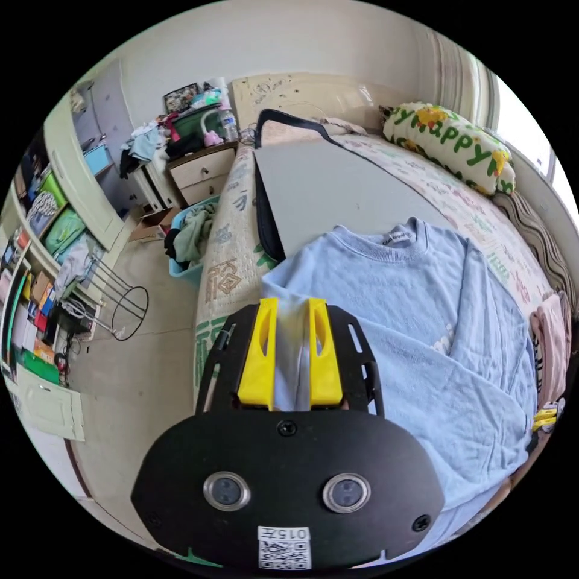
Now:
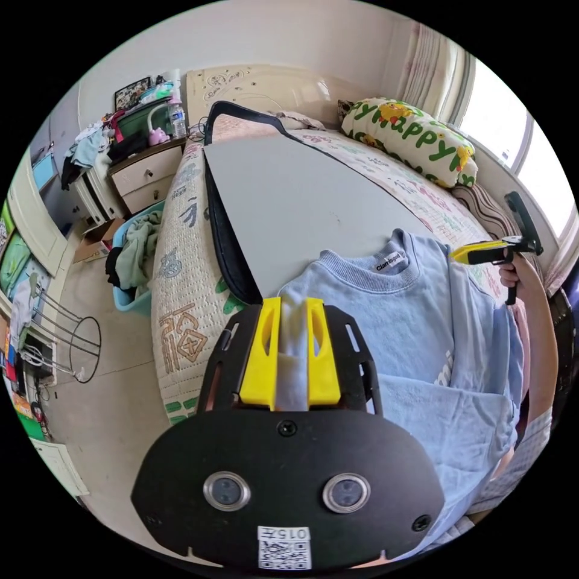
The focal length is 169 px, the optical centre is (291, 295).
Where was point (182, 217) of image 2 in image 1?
[235, 204]
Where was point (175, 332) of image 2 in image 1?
[219, 275]
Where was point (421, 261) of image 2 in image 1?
[433, 246]
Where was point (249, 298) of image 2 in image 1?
[276, 255]
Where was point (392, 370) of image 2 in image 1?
[382, 320]
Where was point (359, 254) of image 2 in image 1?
[369, 232]
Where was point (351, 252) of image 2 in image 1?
[364, 231]
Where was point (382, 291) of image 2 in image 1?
[383, 259]
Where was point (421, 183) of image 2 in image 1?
[457, 187]
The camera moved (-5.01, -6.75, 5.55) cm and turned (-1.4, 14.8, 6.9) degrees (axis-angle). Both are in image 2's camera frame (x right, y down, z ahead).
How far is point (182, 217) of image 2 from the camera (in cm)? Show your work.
In image 1: (235, 204)
Lens distortion: too large to triangulate
Depth ~ 29.2 cm
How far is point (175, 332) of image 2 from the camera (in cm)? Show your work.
In image 1: (219, 275)
Lens distortion: too large to triangulate
Depth ~ 18.4 cm
